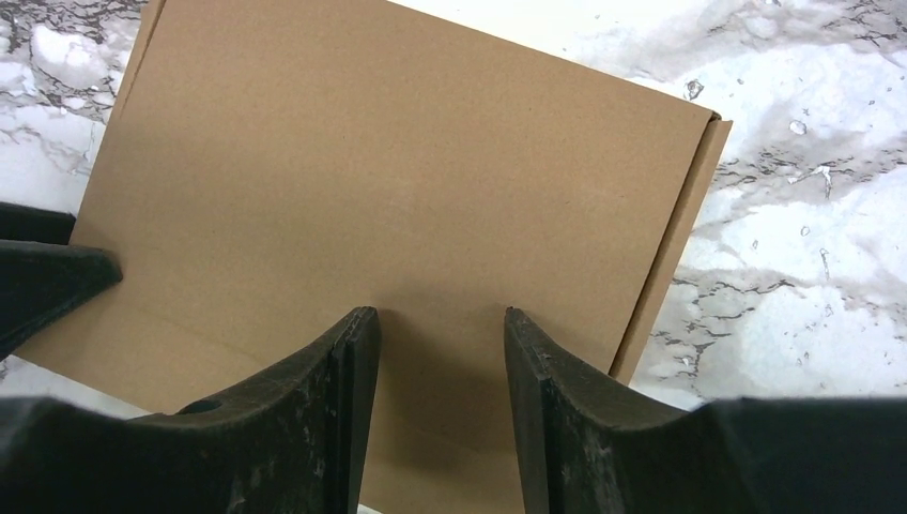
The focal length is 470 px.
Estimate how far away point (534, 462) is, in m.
0.09
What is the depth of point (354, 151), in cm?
15.6
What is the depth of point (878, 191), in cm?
17.2
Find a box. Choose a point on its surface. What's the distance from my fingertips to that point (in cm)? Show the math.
Where the fingertips would meet: pixel (439, 319), depth ~ 14.9 cm
Box: pixel (360, 157), depth ~ 15.6 cm
Forward = object depth - fingertip depth = 15.6 - 14.9 = 0.7 cm
Right of the fingertips ~ -2.7 cm
Down from the fingertips ~ -5.3 cm
Distance = sqrt(forward**2 + right**2 + down**2) = sqrt(0.7**2 + (-2.7)**2 + (-5.3)**2) = 6.0 cm
